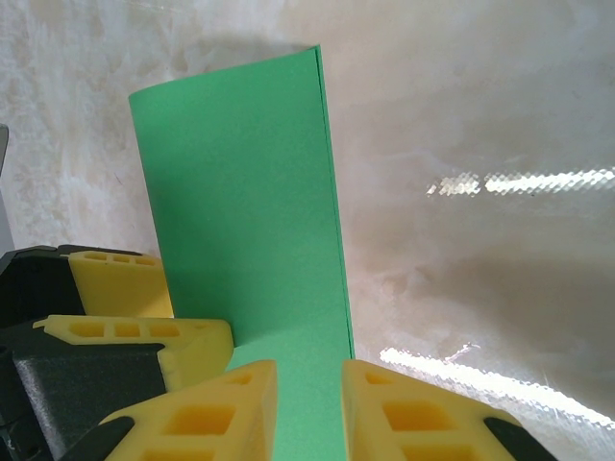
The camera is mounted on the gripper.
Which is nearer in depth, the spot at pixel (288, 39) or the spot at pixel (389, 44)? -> The spot at pixel (389, 44).
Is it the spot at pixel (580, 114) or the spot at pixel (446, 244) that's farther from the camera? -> The spot at pixel (446, 244).
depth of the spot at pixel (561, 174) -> 8.3 cm.
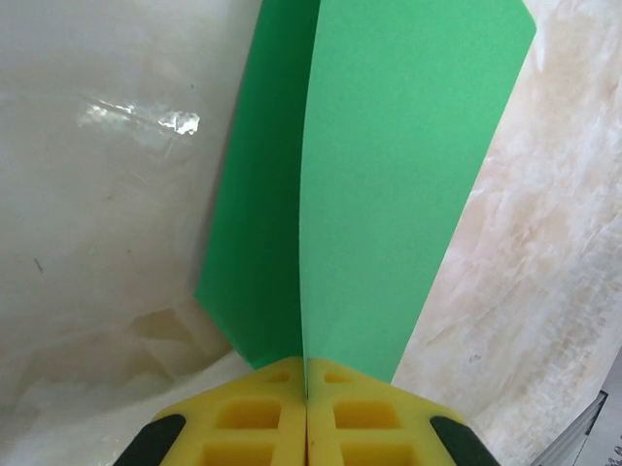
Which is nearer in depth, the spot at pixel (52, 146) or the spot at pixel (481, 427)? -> The spot at pixel (52, 146).
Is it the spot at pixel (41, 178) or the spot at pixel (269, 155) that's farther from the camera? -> The spot at pixel (269, 155).
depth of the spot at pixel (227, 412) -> 6.9 cm.
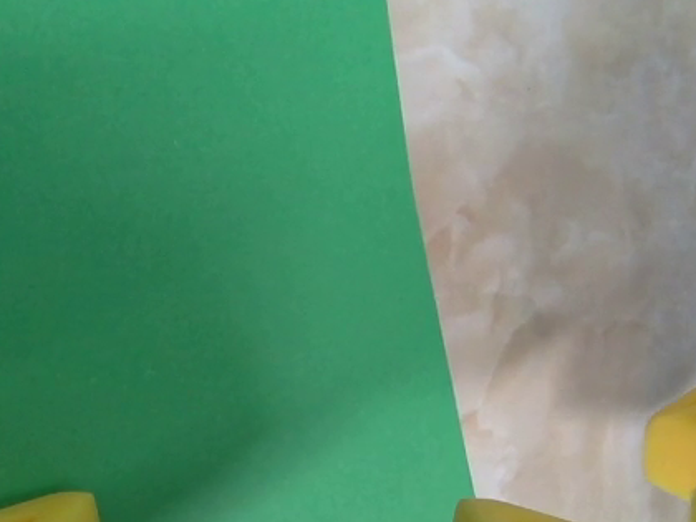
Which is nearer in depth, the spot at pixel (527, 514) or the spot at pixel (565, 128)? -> The spot at pixel (527, 514).
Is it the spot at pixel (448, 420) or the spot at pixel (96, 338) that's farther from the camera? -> The spot at pixel (448, 420).
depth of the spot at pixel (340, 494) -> 12.0 cm.
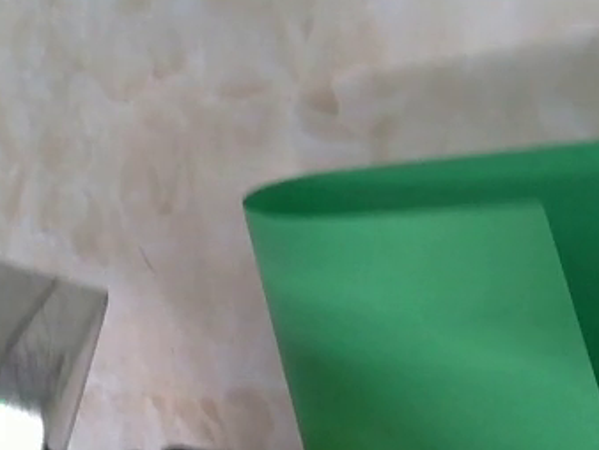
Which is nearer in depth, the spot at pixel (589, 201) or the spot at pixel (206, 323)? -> The spot at pixel (589, 201).
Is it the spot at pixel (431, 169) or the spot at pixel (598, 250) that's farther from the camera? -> The spot at pixel (431, 169).
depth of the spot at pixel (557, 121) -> 13.0 cm.
